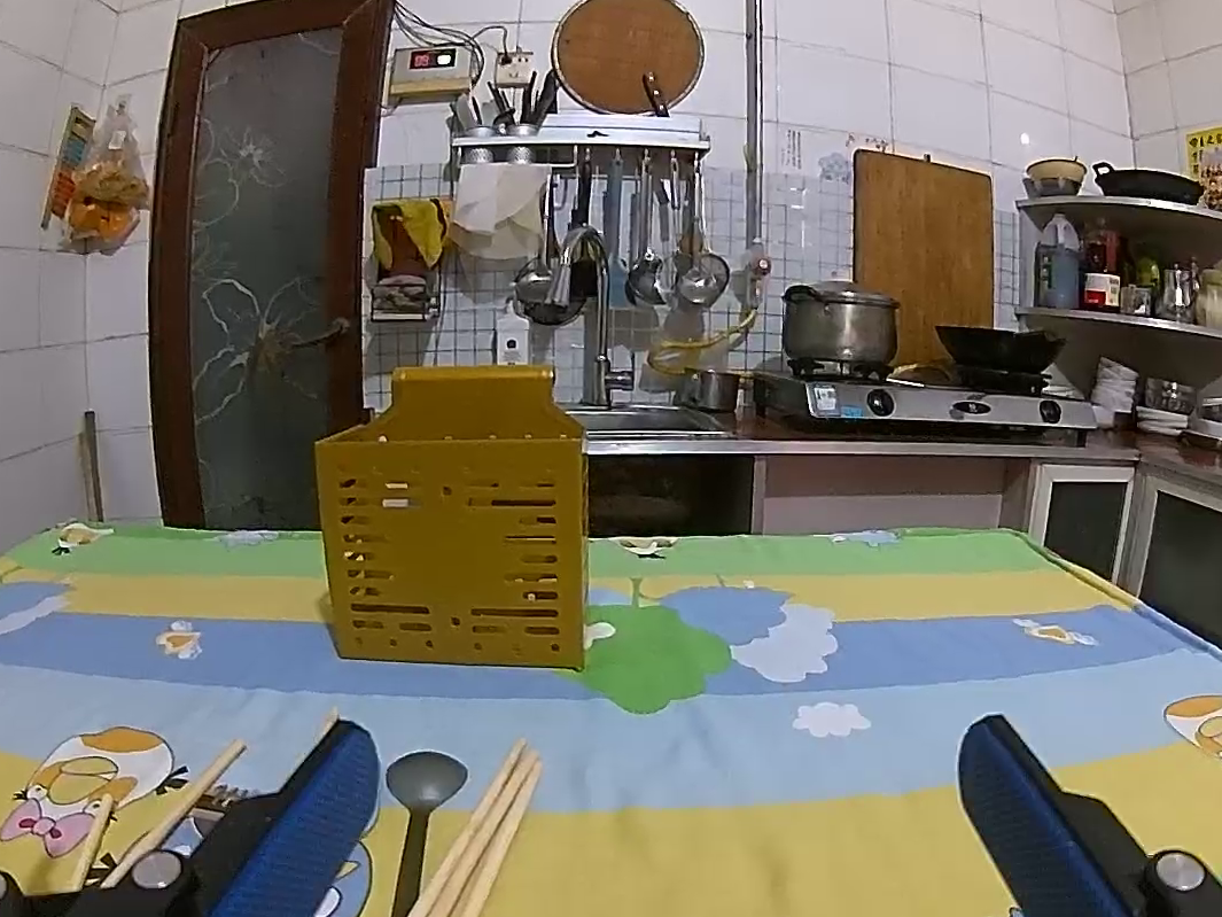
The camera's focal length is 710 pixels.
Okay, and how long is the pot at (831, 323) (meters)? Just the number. 0.23
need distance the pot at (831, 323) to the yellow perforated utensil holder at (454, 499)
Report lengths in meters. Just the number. 1.13
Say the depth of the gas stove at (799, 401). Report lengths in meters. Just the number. 1.29
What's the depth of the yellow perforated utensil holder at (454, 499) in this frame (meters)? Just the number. 0.37
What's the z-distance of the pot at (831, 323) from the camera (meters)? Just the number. 1.34
